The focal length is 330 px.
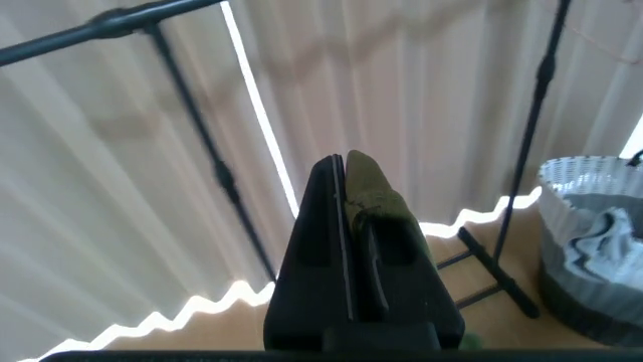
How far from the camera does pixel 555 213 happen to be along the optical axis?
87.9 centimetres

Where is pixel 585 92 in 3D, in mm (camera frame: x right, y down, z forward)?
(879, -288, 1065)

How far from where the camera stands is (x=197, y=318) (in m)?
1.273

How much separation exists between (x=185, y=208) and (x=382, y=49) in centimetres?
70.5

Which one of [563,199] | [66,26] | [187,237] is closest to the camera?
[66,26]

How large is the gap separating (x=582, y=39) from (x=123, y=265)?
1542mm

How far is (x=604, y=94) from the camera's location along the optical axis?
1.094 metres

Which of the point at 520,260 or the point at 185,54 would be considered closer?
the point at 185,54

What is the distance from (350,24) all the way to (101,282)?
1087mm

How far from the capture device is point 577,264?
0.752 m

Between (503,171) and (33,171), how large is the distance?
1426 mm

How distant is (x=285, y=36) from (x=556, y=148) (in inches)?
42.85

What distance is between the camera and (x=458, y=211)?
129.8 cm

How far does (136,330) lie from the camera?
4.184 feet

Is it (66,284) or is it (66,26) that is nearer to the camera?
(66,26)

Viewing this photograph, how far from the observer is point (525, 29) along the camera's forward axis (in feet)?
2.792

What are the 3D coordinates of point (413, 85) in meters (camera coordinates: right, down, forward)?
(0.257, -0.252, 0.876)

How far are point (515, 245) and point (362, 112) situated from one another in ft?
2.655

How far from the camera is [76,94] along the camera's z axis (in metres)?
0.692

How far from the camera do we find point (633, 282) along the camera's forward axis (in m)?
0.743

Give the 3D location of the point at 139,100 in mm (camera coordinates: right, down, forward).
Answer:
(-405, -182, 742)

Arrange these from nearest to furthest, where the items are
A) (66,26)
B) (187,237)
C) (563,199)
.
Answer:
(66,26), (563,199), (187,237)

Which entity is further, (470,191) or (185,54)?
(470,191)
